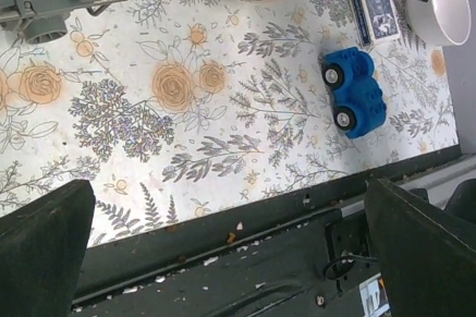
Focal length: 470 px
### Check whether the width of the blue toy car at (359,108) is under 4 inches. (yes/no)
yes

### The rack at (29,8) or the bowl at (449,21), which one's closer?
Looks like the rack.

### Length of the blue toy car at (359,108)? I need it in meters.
around 0.094 meters

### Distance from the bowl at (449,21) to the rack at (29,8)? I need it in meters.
Around 0.584 meters, point to point.

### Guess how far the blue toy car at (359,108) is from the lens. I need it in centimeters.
Maybe 49.6 centimeters.

